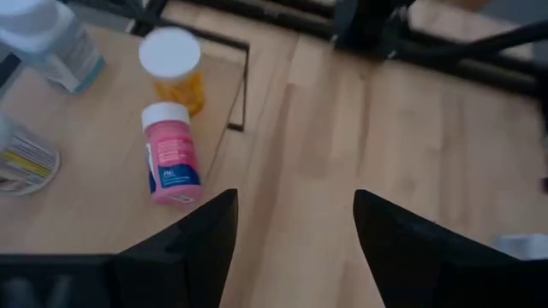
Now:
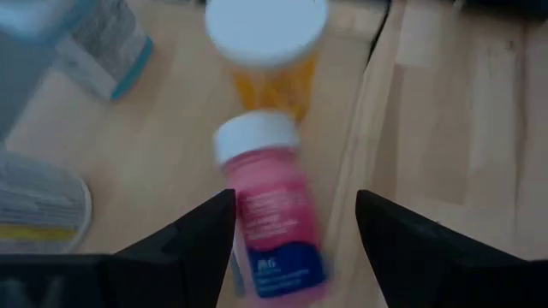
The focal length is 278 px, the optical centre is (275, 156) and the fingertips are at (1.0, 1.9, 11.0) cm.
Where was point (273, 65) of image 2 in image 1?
[173, 79]
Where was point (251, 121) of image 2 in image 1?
[162, 106]
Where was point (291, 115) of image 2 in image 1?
[187, 107]
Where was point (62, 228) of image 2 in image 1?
[44, 166]
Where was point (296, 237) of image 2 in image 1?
[184, 162]
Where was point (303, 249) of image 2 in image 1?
[187, 167]
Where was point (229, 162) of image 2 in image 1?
[150, 126]
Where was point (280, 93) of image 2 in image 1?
[180, 95]
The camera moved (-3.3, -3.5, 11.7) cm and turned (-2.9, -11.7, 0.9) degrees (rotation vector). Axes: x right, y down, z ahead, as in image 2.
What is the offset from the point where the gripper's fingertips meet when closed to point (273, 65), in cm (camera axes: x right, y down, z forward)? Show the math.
Same point in image 1: (173, 79)
Lens distortion: small
Corrected for the turn = (173, 79) rotated by (2.9, 11.7, -0.9) degrees = (231, 69)
Shift in x = 231 - 273 = -42 px
Pixels from centre = 231 - 275 = -44 px
Depth = (focal length * move right - pixels from centre * move ahead) / shift = (278 * (-3.3) - (-44) * 11.7) / (-42) = (-917.4 - (-514.8)) / (-42) = -402.6 / (-42) = 9.6 cm
Right of the camera = (x - centre x) * depth / focal length = (273 - 275) * 9.6 / 278 = -0.1 cm
Down from the camera = (y - centre y) * depth / focal length = (65 - 156) * 9.6 / 278 = -3.1 cm
From the fingertips = (right, down, depth) - fingertips = (-0.1, -3.1, 9.6) - (1.0, 1.9, 11.0) = (-1.1, -5.0, -1.4) cm
If I closed now, would that point be between the fingertips? no
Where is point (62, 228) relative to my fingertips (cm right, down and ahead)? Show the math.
Same point in image 1: (44, 166)
Lens distortion: small
Corrected for the turn = (44, 166) rotated by (2.9, 11.7, -0.9) degrees = (127, 154)
Shift in y = 154 - 228 = -74 px
Pixels from centre = 154 - 156 = -2 px
Depth = (focal length * move down - pixels from centre * move ahead) / shift = (278 * (-3.5) - (-2) * 11.7) / (-74) = (-973 - (-23.4)) / (-74) = -949.6 / (-74) = 12.8 cm
Right of the camera = (x - centre x) * depth / focal length = (62 - 275) * 12.8 / 278 = -9.8 cm
Down from the camera = (y - centre y) * depth / focal length = (228 - 156) * 12.8 / 278 = 3.3 cm
From the fingertips = (right, down, depth) - fingertips = (-9.8, 3.3, 12.8) - (1.0, 1.9, 11.0) = (-10.8, 1.4, 1.8) cm
If I closed now, would that point be between the fingertips? no
